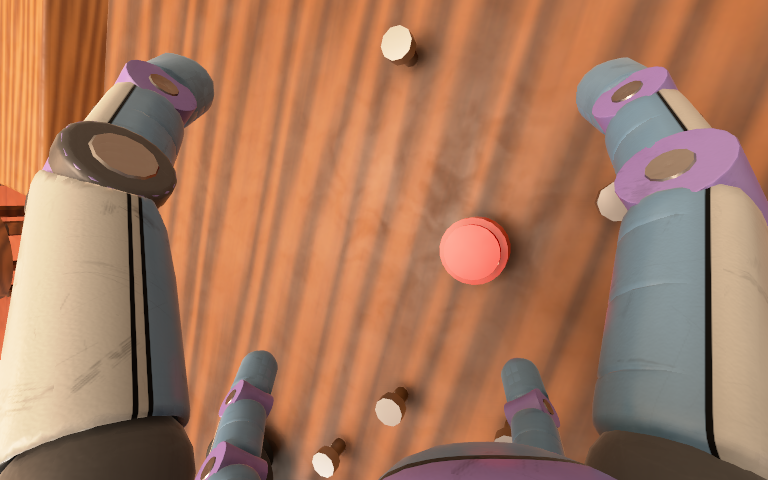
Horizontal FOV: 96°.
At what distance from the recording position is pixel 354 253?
0.34m

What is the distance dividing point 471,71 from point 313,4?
172 mm

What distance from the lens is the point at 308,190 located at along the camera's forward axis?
35.8 cm

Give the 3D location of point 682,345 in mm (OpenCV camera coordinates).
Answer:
(43, 15, 51)

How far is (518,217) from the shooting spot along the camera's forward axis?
0.912 ft

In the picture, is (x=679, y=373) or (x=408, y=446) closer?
(x=679, y=373)

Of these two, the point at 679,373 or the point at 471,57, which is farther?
the point at 471,57

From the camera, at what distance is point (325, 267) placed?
35.9cm

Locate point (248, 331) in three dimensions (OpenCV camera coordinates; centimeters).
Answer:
(-16.1, 10.9, 41.4)

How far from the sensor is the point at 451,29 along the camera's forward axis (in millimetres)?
284

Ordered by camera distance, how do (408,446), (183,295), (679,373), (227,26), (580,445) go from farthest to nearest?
1. (183,295)
2. (227,26)
3. (408,446)
4. (580,445)
5. (679,373)

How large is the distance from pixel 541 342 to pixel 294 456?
313 mm

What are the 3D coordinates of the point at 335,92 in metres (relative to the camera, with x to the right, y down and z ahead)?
(-0.046, -0.141, 0.333)

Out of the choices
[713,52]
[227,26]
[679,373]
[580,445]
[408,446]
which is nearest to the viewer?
[679,373]

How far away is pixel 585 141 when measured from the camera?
0.833ft

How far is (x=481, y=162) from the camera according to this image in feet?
0.94

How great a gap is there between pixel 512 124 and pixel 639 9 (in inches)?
4.06

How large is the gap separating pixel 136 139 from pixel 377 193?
0.25 metres

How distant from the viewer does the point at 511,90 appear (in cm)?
27.0

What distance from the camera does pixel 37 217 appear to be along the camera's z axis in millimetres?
61

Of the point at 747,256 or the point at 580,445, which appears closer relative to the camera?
the point at 747,256

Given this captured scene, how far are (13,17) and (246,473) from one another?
1.40 m

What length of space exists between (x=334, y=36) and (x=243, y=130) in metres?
0.14
